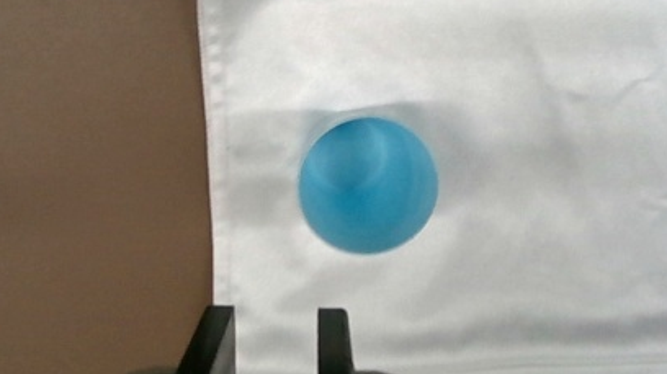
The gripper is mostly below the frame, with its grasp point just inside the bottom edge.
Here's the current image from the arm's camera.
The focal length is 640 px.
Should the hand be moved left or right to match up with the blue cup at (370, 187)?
right

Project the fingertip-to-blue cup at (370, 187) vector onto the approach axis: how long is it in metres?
0.249

